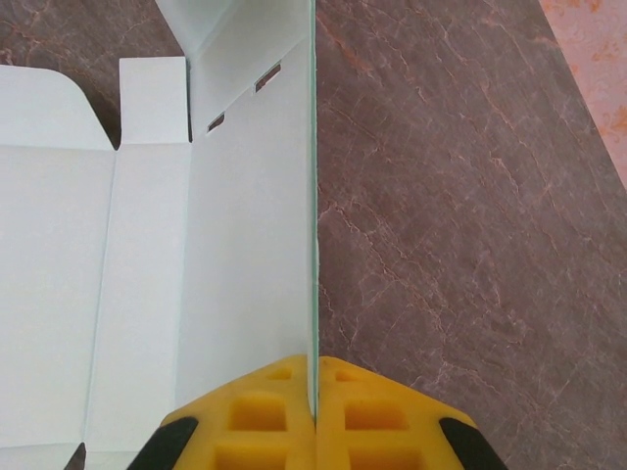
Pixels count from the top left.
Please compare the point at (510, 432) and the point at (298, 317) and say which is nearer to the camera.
point at (298, 317)
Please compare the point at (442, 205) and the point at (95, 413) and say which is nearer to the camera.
point at (95, 413)
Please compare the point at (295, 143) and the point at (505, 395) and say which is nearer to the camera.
point at (295, 143)
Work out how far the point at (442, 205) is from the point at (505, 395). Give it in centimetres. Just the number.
16.0
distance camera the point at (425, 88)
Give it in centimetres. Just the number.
31.9
